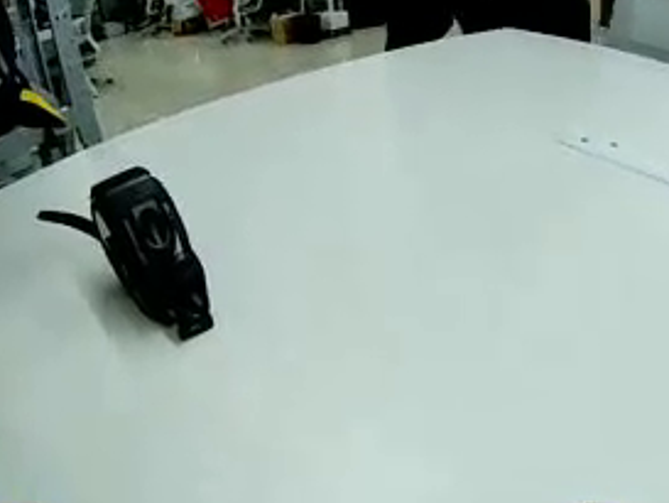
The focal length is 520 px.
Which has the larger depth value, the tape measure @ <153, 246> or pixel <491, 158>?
Pixel <491, 158>.
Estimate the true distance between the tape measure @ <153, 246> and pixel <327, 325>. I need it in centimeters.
~11.3 centimeters.
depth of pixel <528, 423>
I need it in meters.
~0.229 meters.
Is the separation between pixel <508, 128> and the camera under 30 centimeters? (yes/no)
No.
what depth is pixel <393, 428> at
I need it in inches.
~9.3 inches.
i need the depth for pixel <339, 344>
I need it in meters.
~0.288 meters.
